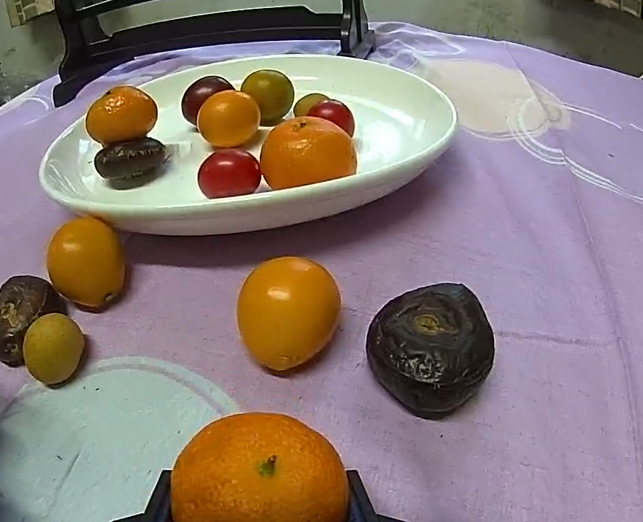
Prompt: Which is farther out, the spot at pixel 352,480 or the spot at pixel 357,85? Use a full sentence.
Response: From the camera's viewpoint, the farther of the spot at pixel 352,480 and the spot at pixel 357,85 is the spot at pixel 357,85.

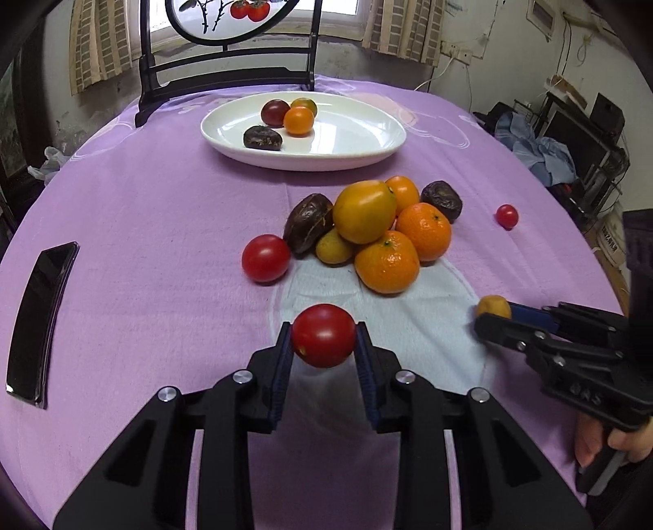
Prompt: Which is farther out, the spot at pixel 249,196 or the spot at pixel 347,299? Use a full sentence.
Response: From the camera's viewpoint, the farther of the spot at pixel 249,196 and the spot at pixel 347,299 is the spot at pixel 249,196.

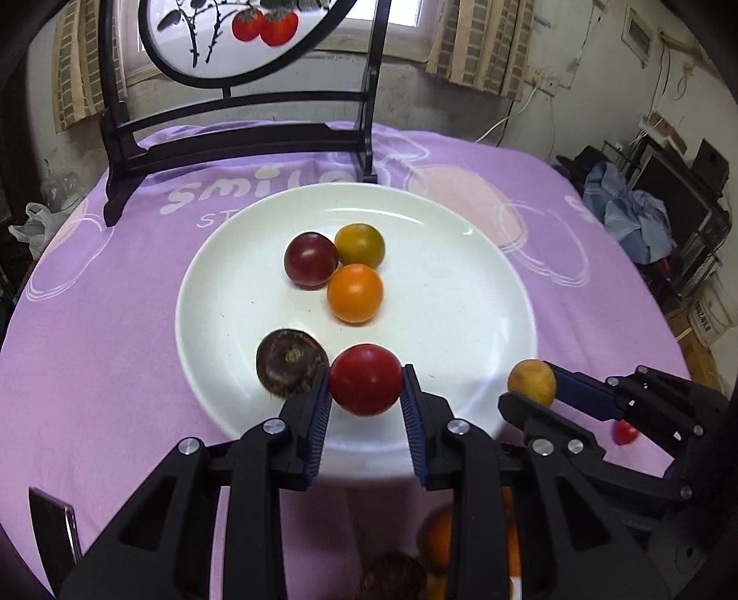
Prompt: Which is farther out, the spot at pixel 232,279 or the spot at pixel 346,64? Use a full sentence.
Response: From the camera's viewpoint, the farther of the spot at pixel 232,279 and the spot at pixel 346,64 is the spot at pixel 346,64.

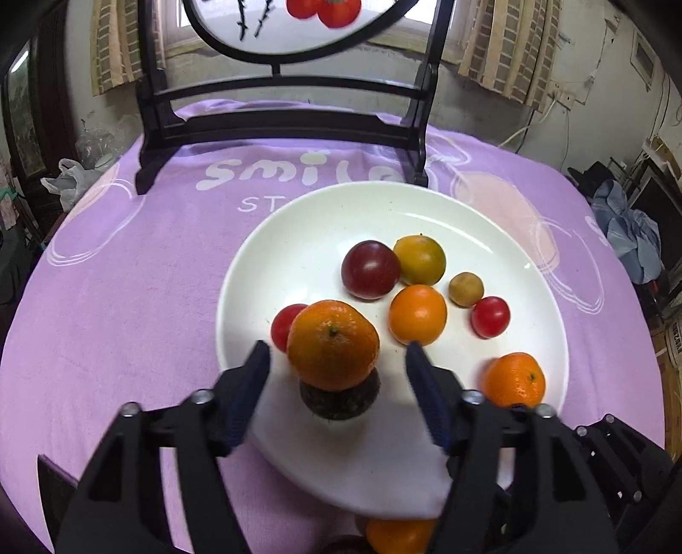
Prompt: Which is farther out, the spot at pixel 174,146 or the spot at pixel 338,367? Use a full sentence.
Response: From the camera's viewpoint, the farther of the spot at pixel 174,146 and the spot at pixel 338,367 is the spot at pixel 174,146.

